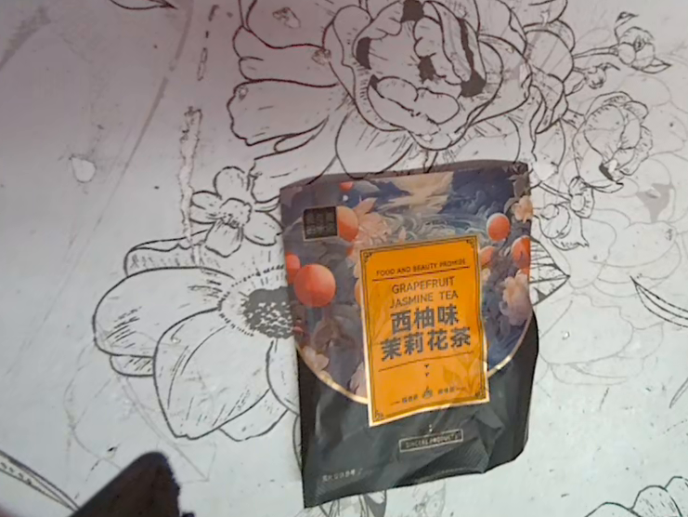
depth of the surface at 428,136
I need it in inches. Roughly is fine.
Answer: Its depth is about 7 in.
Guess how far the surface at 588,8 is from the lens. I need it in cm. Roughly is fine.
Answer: 18 cm.
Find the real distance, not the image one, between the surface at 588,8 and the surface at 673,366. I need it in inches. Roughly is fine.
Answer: I'd say 5 in.
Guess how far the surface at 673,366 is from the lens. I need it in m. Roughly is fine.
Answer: Approximately 0.22 m.
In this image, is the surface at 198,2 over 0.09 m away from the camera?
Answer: yep
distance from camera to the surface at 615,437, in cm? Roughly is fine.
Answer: 22 cm from the camera.
